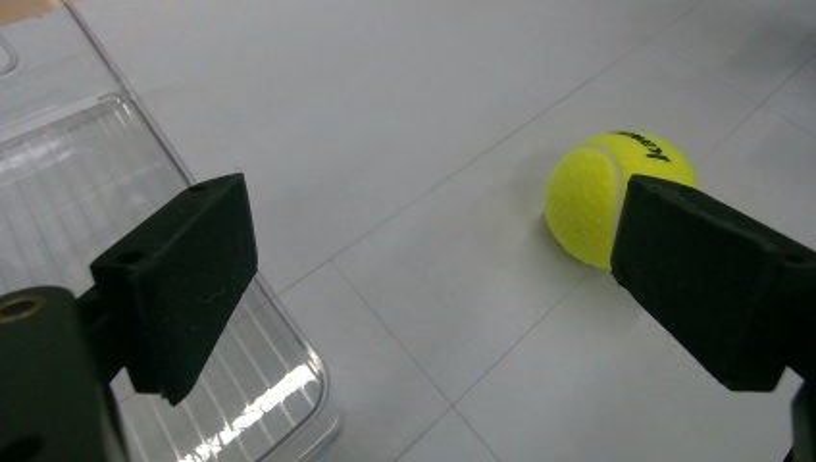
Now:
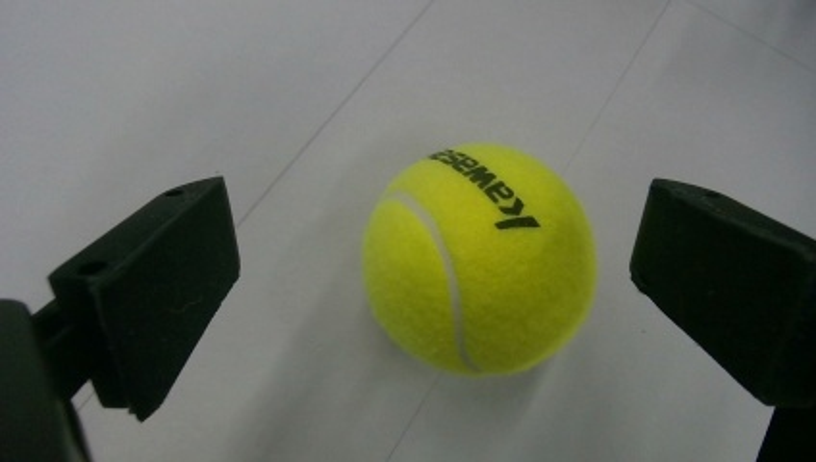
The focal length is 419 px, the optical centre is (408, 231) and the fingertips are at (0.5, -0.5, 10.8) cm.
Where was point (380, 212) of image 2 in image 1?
[572, 154]
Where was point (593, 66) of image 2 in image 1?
[696, 136]
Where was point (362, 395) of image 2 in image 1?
[523, 283]
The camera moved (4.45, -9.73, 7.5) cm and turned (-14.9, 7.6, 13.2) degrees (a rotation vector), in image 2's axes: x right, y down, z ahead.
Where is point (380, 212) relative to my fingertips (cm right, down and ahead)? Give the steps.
In image 1: (572, 154)
Lens distortion: small
Corrected for the turn = (572, 154) rotated by (14.9, -7.6, -13.2) degrees = (488, 7)
Disparity in y = 7 - 212 = -205 px
Pixels from centre = 7 - 231 = -224 px
Depth = (focal length * move down - pixels from centre * move ahead) / disparity = (419 * (-9.73) - (-224) * 7.5) / (-205) = (-4076.87 - (-1680)) / (-205) = -2396.87 / (-205) = 11.7 cm
Right of the camera = (x - centre x) * depth / focal length = (380 - 408) * 11.7 / 419 = -0.8 cm
Down from the camera = (y - centre y) * depth / focal length = (212 - 231) * 11.7 / 419 = -0.5 cm
From the fingertips = (right, down, depth) - fingertips = (-0.8, -0.5, 11.7) - (0.5, -0.5, 10.8) = (-1.3, 0.0, 0.9) cm
If I closed now, would that point be between the fingertips? maybe
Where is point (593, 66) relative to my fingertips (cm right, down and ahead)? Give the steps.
In image 1: (696, 136)
Lens distortion: small
Corrected for the turn = (696, 136) rotated by (14.9, -7.6, -13.2) degrees = (606, -37)
Disparity in y = -37 - 66 = -103 px
Pixels from centre = -37 - 231 = -268 px
Depth = (focal length * move down - pixels from centre * move ahead) / disparity = (419 * (-9.73) - (-268) * 7.5) / (-103) = (-4076.87 - (-2010)) / (-103) = -2066.87 / (-103) = 20.1 cm
Right of the camera ≈ 9.0 cm
Down from the camera ≈ -8.0 cm
From the fingertips = (right, down, depth) - fingertips = (9.0, -8.0, 20.1) - (0.5, -0.5, 10.8) = (8.5, -7.5, 9.3) cm
If I closed now, would that point be between the fingertips? no
